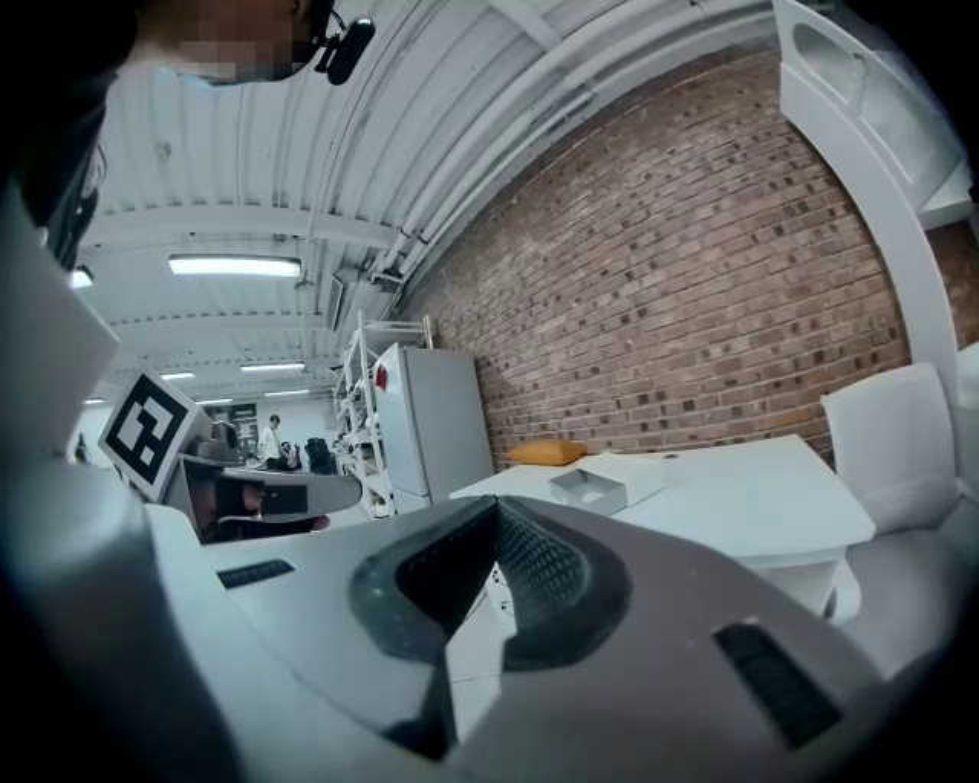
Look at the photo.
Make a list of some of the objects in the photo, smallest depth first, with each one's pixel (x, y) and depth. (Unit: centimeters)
- gray open box: [577, 488], 70.7 cm
- white refrigerator: [432, 424], 126.7 cm
- white metal shelf: [355, 409], 227.3 cm

